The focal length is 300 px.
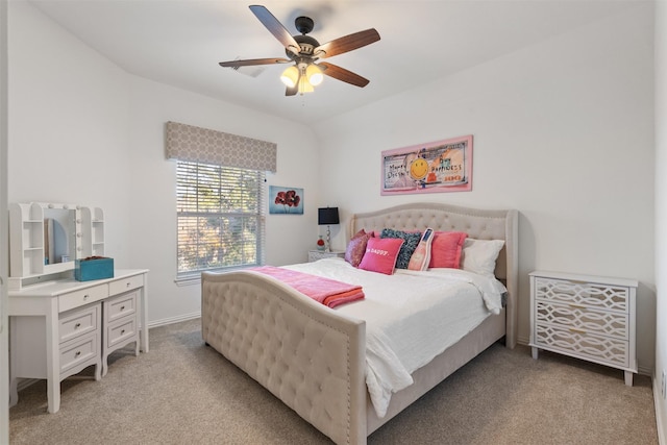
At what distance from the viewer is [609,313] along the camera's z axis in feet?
7.34

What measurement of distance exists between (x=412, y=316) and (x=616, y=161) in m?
2.19

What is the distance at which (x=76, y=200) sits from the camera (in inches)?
102

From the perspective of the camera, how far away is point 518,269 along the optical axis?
2924mm

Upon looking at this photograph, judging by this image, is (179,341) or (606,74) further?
(179,341)

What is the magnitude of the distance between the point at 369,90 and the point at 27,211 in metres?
3.28

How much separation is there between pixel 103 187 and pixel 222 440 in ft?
8.34

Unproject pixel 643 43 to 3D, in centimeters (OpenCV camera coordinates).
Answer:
(232, -134, 223)

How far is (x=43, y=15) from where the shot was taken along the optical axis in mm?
2270

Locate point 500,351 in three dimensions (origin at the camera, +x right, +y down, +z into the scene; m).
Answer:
(1.54, 1.19, 2.75)

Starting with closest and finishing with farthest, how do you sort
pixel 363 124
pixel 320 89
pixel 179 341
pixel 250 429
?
pixel 250 429
pixel 179 341
pixel 320 89
pixel 363 124

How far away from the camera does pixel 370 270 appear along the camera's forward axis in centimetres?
305

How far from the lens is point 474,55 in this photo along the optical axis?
2.77 metres

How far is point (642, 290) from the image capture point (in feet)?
7.57

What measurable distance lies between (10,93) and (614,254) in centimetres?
468

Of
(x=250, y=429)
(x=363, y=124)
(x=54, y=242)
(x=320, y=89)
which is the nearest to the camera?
(x=250, y=429)

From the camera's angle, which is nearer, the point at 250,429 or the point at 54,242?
the point at 250,429

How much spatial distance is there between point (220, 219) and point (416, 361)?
123 inches

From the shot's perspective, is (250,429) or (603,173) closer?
(250,429)

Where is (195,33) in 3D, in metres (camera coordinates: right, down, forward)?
(-1.14, -1.55, 2.46)

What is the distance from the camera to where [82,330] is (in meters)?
2.14

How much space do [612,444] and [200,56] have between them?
161 inches

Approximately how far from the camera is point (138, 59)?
2.89 meters
